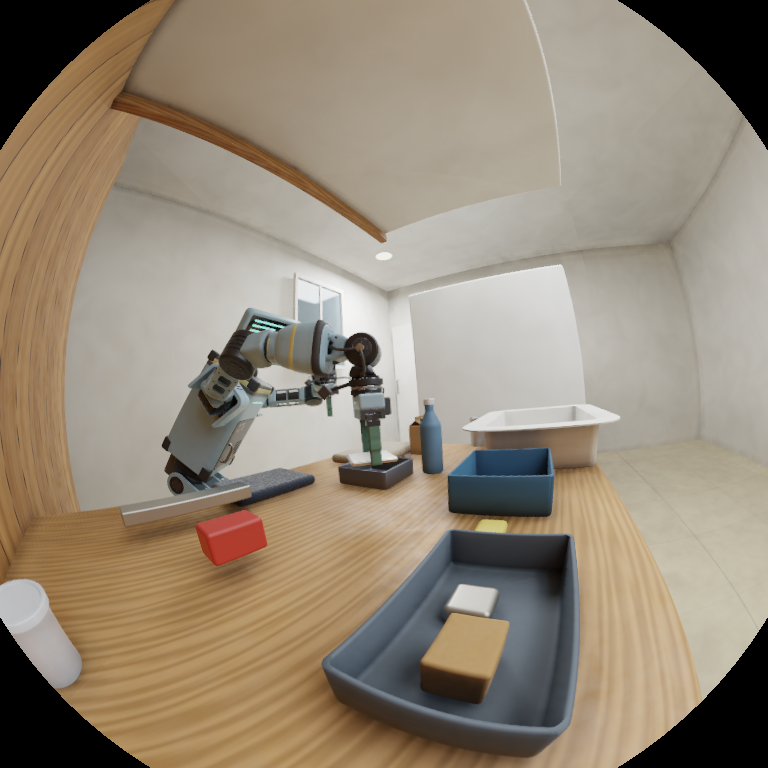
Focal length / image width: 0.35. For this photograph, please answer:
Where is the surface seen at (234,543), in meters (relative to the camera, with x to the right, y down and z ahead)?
(-0.194, 0.207, 0.271)

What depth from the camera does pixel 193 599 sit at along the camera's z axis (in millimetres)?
195

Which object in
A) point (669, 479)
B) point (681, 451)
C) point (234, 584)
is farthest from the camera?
point (681, 451)

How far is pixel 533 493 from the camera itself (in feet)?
1.27

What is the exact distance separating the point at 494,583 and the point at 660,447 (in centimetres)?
386.3

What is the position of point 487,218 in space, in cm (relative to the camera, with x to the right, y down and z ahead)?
(107.4, -171.7, 230.6)

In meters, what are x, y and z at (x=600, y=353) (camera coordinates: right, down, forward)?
(2.729, -0.384, 2.638)

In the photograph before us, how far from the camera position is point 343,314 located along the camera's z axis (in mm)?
3145

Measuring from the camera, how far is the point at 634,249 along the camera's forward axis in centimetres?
221.8

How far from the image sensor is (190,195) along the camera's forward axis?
4.735 feet

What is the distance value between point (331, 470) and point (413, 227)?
8.499 feet

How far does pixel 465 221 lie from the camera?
2389 millimetres

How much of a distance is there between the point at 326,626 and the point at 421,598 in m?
0.10

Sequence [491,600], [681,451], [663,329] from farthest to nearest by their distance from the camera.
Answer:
[663,329] > [681,451] > [491,600]

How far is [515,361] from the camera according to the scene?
1.58 metres

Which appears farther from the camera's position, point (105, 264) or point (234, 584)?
point (105, 264)

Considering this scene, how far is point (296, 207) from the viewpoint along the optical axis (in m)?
2.00

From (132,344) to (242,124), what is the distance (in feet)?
5.25

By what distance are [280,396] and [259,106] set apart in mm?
1264

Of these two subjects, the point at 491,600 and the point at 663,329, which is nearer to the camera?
the point at 491,600

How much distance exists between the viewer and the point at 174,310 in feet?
5.13

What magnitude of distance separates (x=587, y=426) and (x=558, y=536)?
46.3cm

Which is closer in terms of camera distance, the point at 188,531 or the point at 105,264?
the point at 188,531
